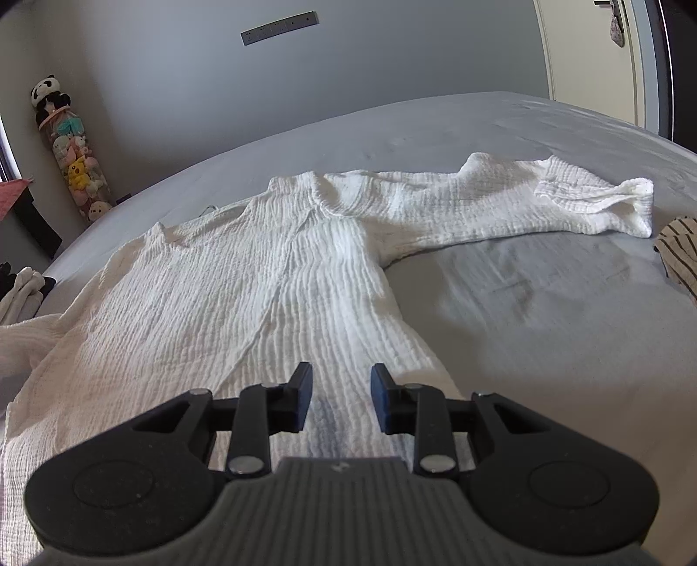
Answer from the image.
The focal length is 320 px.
Operator: Depth of the bed at [545, 296] from the viewer? Give it in inches. Format: JSON
Robot: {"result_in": 7.6}
Operator: Depth of the spot at pixel [521, 207] from the viewer? Give it in inches. Format: JSON
Robot: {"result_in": 11.0}
Operator: Depth of the spot at pixel [543, 295] from the viewer? Give it in inches. Format: JSON
Robot: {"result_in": 7.7}
Operator: Depth of the white shirt at [244, 296] from the viewer? Give it in inches. Format: JSON
Robot: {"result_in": 10.9}
Operator: Depth of the spot at pixel [313, 44] from the viewer? Give it in inches. Format: JSON
Robot: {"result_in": 56.3}
Operator: Depth of the spot at pixel [81, 229] from the viewer? Give it in inches. Format: JSON
Robot: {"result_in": 64.1}
